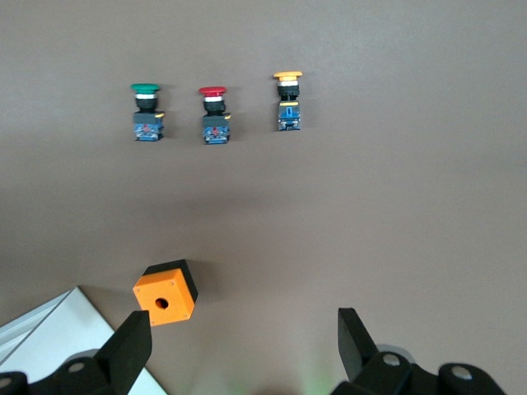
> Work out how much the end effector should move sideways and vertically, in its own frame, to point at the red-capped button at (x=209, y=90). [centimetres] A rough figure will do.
Move 6 cm left and 17 cm up.
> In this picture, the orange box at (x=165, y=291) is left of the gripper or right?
Looks like left.
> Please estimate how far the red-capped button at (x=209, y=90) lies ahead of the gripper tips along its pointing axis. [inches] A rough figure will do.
Around 11 in forward.
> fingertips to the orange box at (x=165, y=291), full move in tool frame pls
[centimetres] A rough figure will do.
It's 14 cm left, 13 cm down and 33 cm forward.
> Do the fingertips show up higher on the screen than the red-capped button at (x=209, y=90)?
No.
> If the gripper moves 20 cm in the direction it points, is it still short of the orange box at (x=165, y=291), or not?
Yes.
